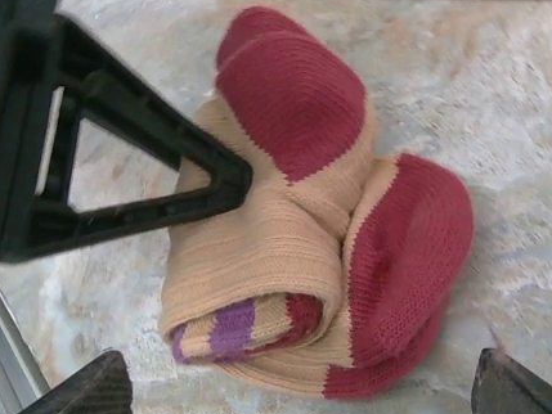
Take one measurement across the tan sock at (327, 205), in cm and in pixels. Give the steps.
True size ≈ 10.2 cm
Edge pixels: (280, 387), (360, 79)
Apparent size = √((360 − 280)² + (387 − 79)²) = 318 px
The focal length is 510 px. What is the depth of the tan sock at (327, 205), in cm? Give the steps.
Distance = focal length × true size / apparent size = 510 × 10.2 / 318 = 16.4 cm
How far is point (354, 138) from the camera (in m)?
0.161
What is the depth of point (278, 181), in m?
0.160
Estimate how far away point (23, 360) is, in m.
0.248
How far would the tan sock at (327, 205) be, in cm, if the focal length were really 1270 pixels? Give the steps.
Distance = focal length × true size / apparent size = 1270 × 10.2 / 318 = 40.7 cm
